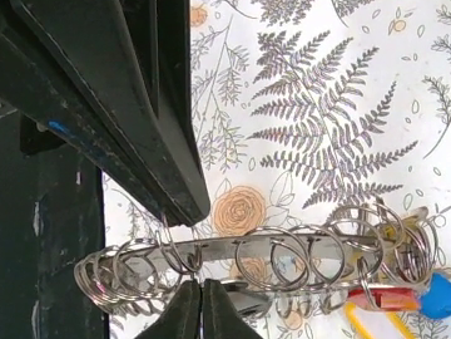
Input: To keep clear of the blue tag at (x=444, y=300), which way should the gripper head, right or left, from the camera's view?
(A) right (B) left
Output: (B) left
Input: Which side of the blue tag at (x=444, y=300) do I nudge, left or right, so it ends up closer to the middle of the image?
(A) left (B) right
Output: (B) right
